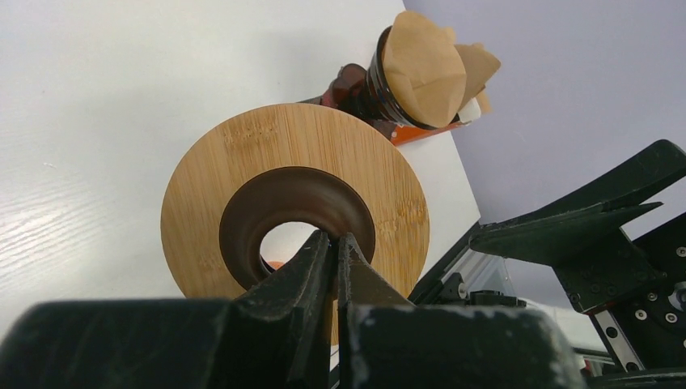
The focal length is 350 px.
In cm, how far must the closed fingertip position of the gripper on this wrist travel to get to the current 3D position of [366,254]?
1.5

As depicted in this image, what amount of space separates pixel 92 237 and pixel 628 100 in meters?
0.79

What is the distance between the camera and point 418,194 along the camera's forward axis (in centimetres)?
15.5

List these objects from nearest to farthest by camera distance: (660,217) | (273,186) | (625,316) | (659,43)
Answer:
(273,186) → (625,316) → (659,43) → (660,217)

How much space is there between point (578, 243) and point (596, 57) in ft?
1.77

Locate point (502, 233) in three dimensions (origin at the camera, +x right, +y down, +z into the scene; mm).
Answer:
(93, 21, 210)

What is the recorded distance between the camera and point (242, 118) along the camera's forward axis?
0.14 m

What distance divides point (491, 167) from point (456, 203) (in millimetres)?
130

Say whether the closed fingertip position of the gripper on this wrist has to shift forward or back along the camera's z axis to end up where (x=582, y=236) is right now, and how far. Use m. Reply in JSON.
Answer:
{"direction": "forward", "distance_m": 0.067}

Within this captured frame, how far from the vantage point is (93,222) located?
31.9 cm

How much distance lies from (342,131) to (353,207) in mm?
32

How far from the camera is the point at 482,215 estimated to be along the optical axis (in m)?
0.84

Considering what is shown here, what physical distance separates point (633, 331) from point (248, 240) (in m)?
0.23

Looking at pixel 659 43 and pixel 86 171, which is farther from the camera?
pixel 659 43

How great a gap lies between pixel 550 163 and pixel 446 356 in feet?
2.60

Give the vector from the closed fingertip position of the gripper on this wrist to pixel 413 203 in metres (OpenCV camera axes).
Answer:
(0.034, -0.015, 0.006)

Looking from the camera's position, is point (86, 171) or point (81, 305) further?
point (86, 171)

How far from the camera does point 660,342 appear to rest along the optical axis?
0.639ft

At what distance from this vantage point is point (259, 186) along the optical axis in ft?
0.46

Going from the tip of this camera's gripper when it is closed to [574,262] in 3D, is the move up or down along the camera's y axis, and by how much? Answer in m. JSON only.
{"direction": "down", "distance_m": 0.026}

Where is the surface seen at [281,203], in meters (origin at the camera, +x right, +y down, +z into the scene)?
(-0.027, 0.002, 0.141)

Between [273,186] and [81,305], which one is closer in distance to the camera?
[81,305]

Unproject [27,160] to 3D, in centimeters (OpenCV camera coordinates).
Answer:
(-27.3, -3.2, 29.6)

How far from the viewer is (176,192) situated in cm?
14.5

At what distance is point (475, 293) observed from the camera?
1.879 feet

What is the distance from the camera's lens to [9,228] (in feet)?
0.92

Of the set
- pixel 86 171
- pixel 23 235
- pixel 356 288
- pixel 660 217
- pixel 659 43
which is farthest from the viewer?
pixel 660 217
